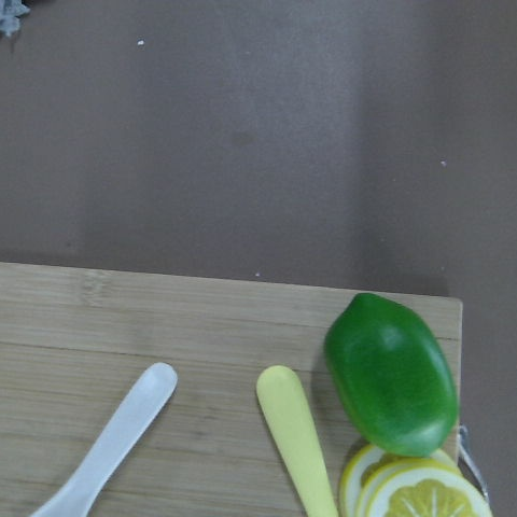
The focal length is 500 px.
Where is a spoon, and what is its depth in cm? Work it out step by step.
Position in the image: (281, 397)
Edge pixels: (279, 449), (317, 437)
Size in pixels = sqrt((317 - 279)^2 + (449 - 437)^2) = 40 px
True size ≈ 1.9 cm
Depth = focal length * true size / size in pixels = 500 * 1.9 / 40 = 23.8 cm
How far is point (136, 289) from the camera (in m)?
0.256
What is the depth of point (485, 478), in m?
0.253
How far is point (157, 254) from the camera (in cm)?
27.4
